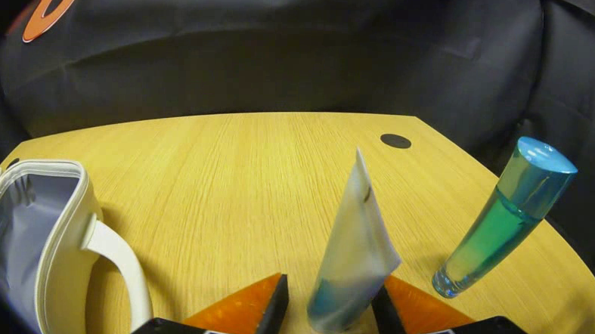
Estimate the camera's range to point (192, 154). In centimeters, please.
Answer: Approximately 31.5 centimeters.
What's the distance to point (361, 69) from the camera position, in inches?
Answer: Approximately 16.8 inches.
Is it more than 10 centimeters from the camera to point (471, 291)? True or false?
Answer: True.
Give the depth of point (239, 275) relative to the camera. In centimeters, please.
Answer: Approximately 16.7 centimeters.
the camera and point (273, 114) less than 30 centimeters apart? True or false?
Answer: False.
